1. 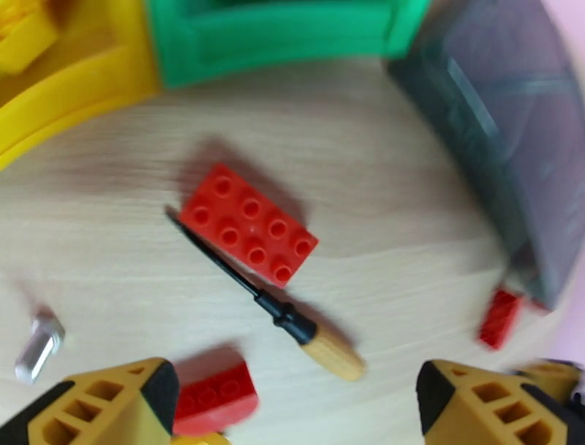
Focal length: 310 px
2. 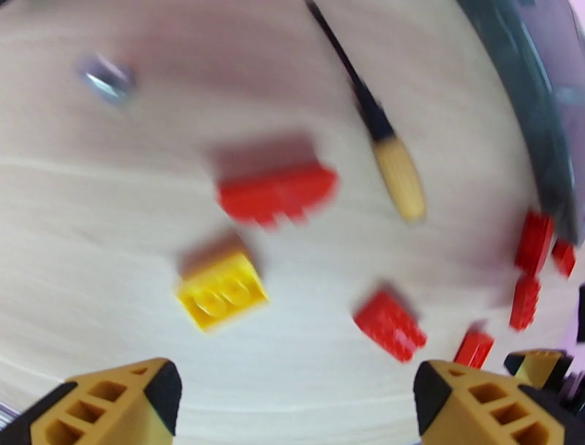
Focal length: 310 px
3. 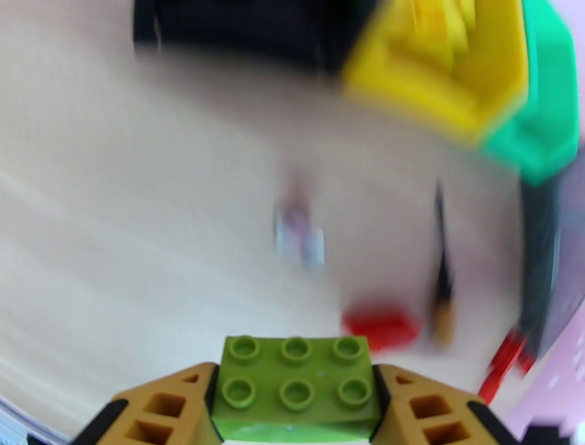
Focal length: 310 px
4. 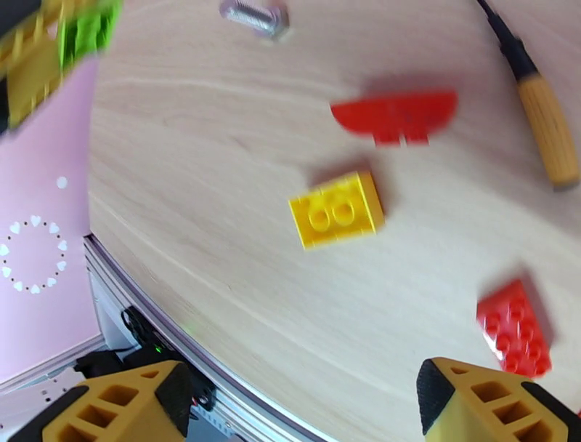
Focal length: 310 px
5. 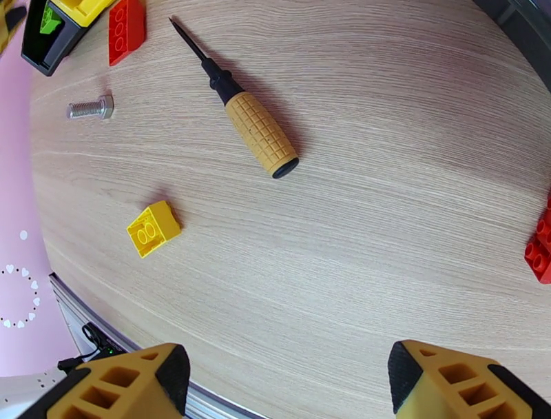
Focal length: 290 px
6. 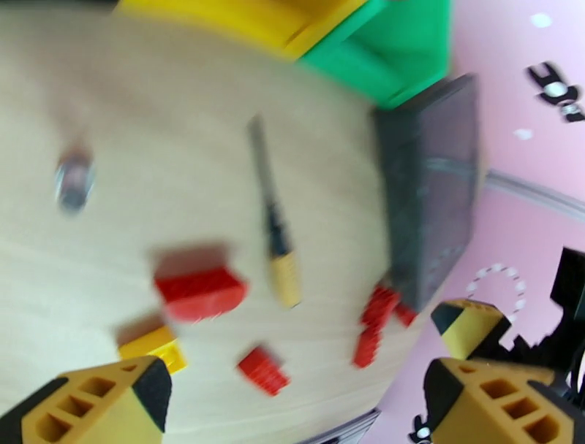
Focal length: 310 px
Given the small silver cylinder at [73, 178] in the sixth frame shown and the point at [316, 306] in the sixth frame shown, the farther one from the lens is the point at [316, 306] in the sixth frame shown.
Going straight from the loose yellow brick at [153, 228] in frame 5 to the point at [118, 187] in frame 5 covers 79 mm.
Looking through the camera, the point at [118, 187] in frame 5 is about 259 mm away.
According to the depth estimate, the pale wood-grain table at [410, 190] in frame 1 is 188 mm from the camera.
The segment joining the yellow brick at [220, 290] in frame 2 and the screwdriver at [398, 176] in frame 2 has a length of 126 mm.
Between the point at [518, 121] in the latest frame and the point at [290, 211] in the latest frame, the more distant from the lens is the point at [518, 121] in the latest frame.
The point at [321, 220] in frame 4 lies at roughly 176 mm from the camera.
